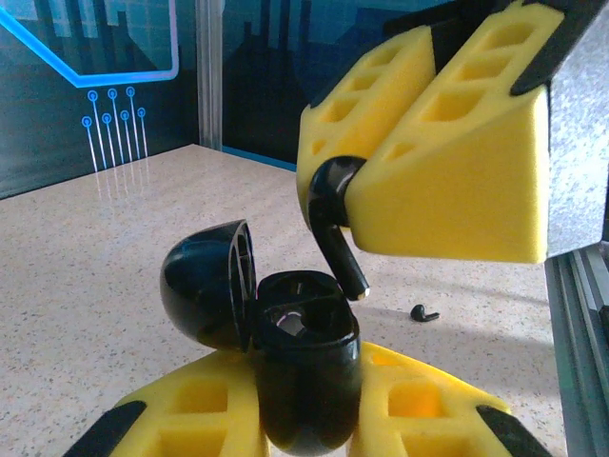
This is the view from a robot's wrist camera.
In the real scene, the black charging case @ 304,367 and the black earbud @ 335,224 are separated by 3.0 cm, point to point.
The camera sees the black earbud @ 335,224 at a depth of 7.8 cm.
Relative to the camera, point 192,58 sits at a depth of 76.2 cm.
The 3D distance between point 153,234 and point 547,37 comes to 47.6 cm.
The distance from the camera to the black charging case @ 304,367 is 6.0 cm.
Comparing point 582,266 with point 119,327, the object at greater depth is point 582,266.
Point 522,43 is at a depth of 7.3 cm.
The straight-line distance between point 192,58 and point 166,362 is 65.9 cm.
